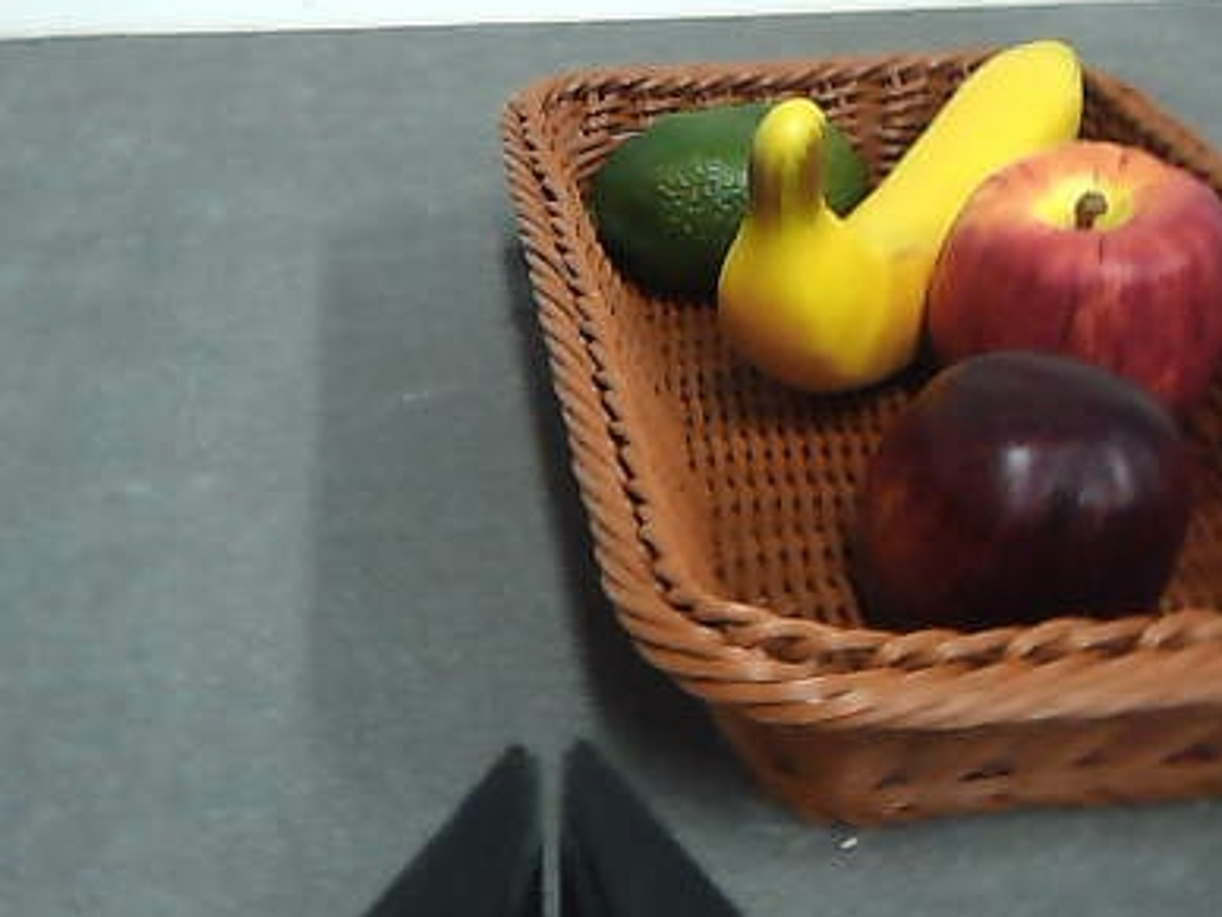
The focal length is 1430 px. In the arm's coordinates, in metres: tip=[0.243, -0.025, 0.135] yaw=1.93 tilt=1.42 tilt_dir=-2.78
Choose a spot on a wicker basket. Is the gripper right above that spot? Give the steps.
Wicker basket: at (672, 508)
Spot straight below the gripper: below the image
Error right in the image: about 0.022 m
Error up in the image: about 0.137 m
Image right, in the arm's axes = (cos(yaw), sin(yaw)) = (cos(1.93), sin(1.93)) = (-0.352, 0.936)
Image up, in the arm's axes = (-sin(yaw), cos(yaw)) = (-0.936, -0.352)
Move = error right * image right + error up * image up = 0.022 * (-0.352, 0.936) + 0.137 * (-0.936, -0.352) = (-0.136, -0.028) m
Target = tip + move = (0.243, -0.025) + (-0.136, -0.028) = (0.107, -0.053) m
Length of the move = sqrt((-0.136)^2 + (-0.028)^2) = 0.139 m
Lined up (within 0.02 m)? 0.139 >= 0.02, so no
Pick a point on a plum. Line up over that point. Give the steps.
Plum: at (1025, 490)
Spot straight below the gripper: below the image
Error right in the image: about 0.087 m
Error up in the image: about 0.137 m
Image right, in the arm's axes = (cos(yaw), sin(yaw)) = (cos(1.93), sin(1.93)) = (-0.352, 0.936)
Image up, in the arm's axes = (-sin(yaw), cos(yaw)) = (-0.936, -0.352)
Move = error right * image right + error up * image up = 0.087 * (-0.352, 0.936) + 0.137 * (-0.936, -0.352) = (-0.159, 0.033) m
Target = tip + move = (0.243, -0.025) + (-0.159, 0.033) = (0.084, 0.008) m
Length of the move = sqrt((-0.159)^2 + 0.033^2) = 0.162 m
Lined up to begin with (within 0.02 m)? 0.162 >= 0.02, so no
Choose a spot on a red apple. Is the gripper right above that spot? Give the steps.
Red apple: at (1091, 263)
Spot straight below the gripper: below the image
Error right in the image: about 0.119 m
Error up in the image: about 0.207 m
Image right, in the arm's axes = (cos(yaw), sin(yaw)) = (cos(1.93), sin(1.93)) = (-0.352, 0.936)
Image up, in the arm's axes = (-sin(yaw), cos(yaw)) = (-0.936, -0.352)
Move = error right * image right + error up * image up = 0.119 * (-0.352, 0.936) + 0.207 * (-0.936, -0.352) = (-0.236, 0.039) m
Target = tip + move = (0.243, -0.025) + (-0.236, 0.039) = (0.007, 0.014) m
Length of the move = sqrt((-0.236)^2 + 0.039^2) = 0.239 m
Lined up (within 0.02 m)? 0.239 >= 0.02, so no
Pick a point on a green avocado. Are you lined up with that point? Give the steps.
Green avocado: at (691, 190)
Spot straight below the gripper: below the image
Error right in the image: about 0.039 m
Error up in the image: about 0.302 m
Image right, in the arm's axes = (cos(yaw), sin(yaw)) = (cos(1.93), sin(1.93)) = (-0.352, 0.936)
Image up, in the arm's axes = (-sin(yaw), cos(yaw)) = (-0.936, -0.352)
Move = error right * image right + error up * image up = 0.039 * (-0.352, 0.936) + 0.302 * (-0.936, -0.352) = (-0.296, -0.070) m
Target = tip + move = (0.243, -0.025) + (-0.296, -0.070) = (-0.053, -0.095) m
Length of the move = sqrt((-0.296)^2 + (-0.070)^2) = 0.304 m
Lined up (within 0.02 m)? 0.304 >= 0.02, so no
